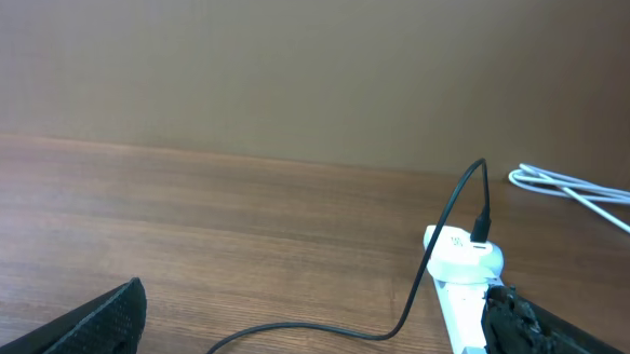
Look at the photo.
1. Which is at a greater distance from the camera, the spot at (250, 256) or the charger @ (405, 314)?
the spot at (250, 256)
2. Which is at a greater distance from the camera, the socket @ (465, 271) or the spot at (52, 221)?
the spot at (52, 221)
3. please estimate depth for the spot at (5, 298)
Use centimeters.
~32.0 cm
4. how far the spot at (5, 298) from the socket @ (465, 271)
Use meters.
~0.427 m
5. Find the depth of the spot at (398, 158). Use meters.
~0.636 m
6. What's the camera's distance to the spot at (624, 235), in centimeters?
~49.4 cm
